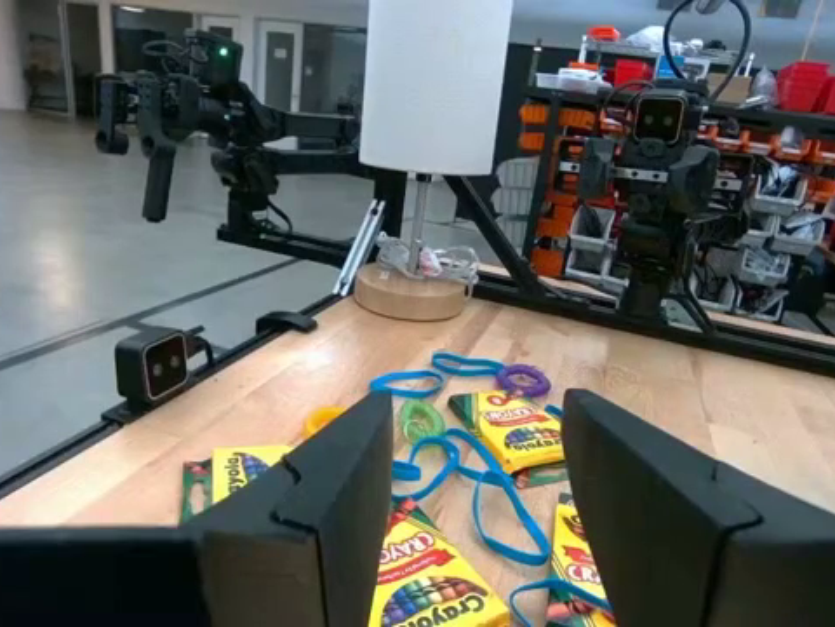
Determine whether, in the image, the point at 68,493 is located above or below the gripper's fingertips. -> In the image, the point at 68,493 is below the gripper's fingertips.
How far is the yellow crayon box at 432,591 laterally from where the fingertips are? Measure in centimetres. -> Just about 0.6 centimeters to the left.
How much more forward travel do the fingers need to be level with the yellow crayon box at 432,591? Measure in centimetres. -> Still 12.1 centimeters.
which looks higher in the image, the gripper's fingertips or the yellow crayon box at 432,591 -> The gripper's fingertips are higher in the image.
